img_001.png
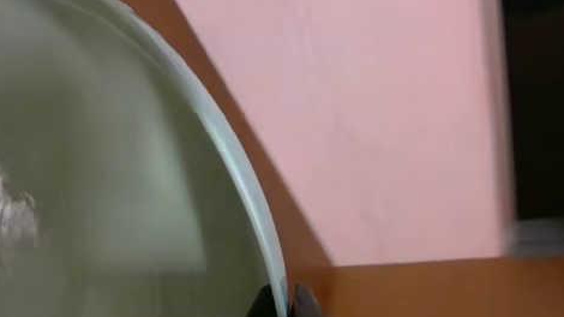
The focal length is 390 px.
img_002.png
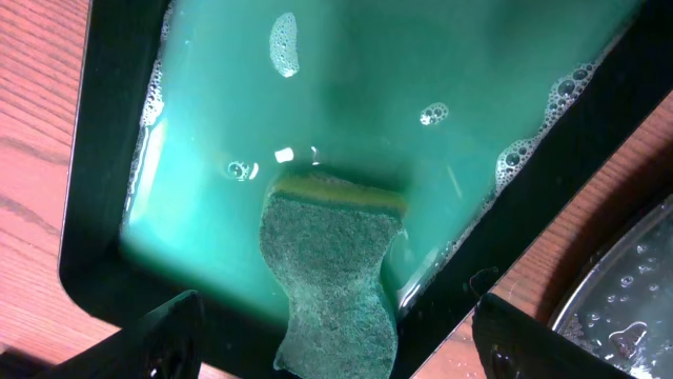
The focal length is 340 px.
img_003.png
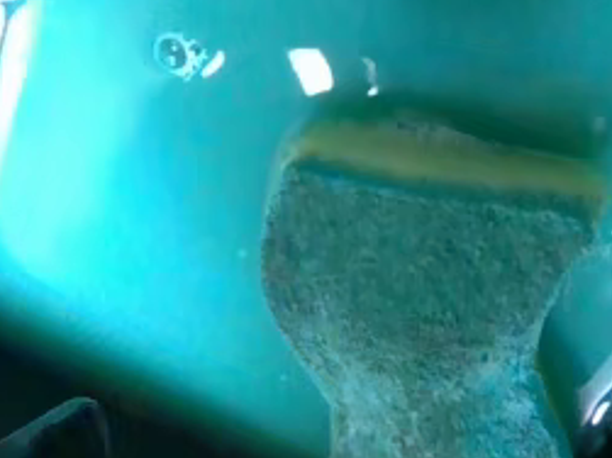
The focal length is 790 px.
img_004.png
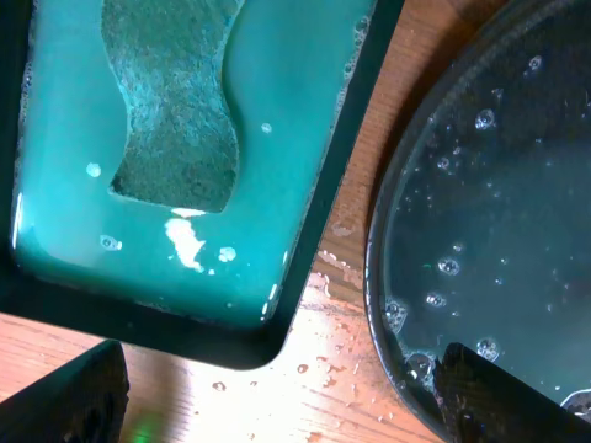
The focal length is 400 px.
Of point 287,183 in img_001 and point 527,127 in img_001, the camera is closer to point 527,127 in img_001.
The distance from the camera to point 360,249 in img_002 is 15.9 cm.
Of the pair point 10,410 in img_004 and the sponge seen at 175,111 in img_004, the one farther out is the sponge seen at 175,111 in img_004.
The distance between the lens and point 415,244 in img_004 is 24.7 cm.
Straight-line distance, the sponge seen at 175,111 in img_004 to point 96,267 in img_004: 11.3 cm.
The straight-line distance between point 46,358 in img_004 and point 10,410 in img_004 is 25.3 cm.
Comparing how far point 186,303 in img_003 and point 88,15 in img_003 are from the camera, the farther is point 186,303 in img_003.
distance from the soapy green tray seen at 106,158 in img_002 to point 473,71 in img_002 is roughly 17.8 cm
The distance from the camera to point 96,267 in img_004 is 24.8 cm.
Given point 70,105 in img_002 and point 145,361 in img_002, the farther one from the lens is point 70,105 in img_002.
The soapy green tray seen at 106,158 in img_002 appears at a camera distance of 16.6 cm.
